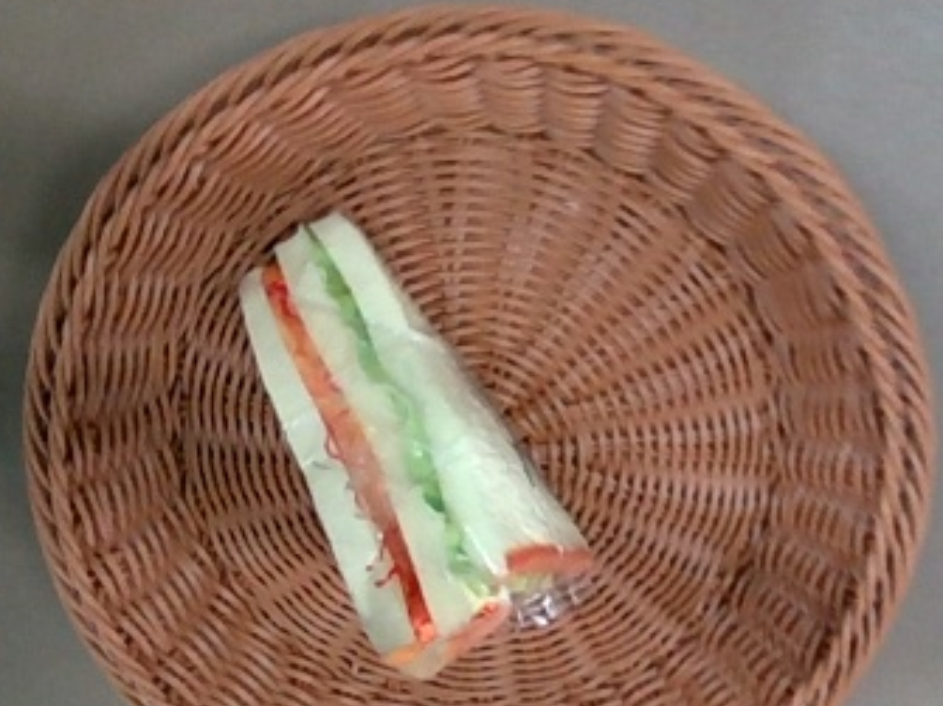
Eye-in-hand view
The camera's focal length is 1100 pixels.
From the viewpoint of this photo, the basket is 37.0 cm away.
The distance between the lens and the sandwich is 30.5 cm.
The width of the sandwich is 5.9 cm.
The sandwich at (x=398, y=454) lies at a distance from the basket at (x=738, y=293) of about 14.0 cm.
